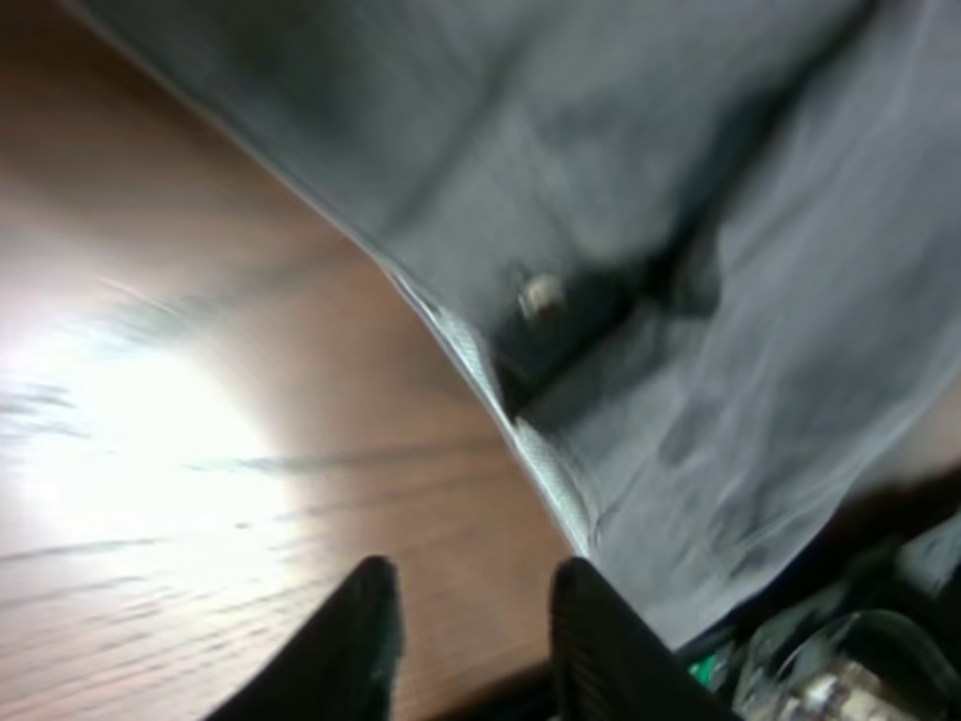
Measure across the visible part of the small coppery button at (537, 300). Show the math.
Physical size ≈ 1.6 cm
Opposite edges: (520, 309), (563, 287)
Size in the image = sqrt((563 - 520)^2 + (309 - 287)^2) = 48 px
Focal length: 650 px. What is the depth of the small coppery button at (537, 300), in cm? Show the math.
Distance from the camera = focal length * physical size / size in the image = 650 * 1.6 / 48 = 21.7 cm
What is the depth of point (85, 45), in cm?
12.4
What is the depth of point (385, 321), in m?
0.18
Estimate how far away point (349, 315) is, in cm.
17.3
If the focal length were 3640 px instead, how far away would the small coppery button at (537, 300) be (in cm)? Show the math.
Distance from the camera = focal length * physical size / size in the image = 3640 * 1.6 / 48 = 121.3 cm
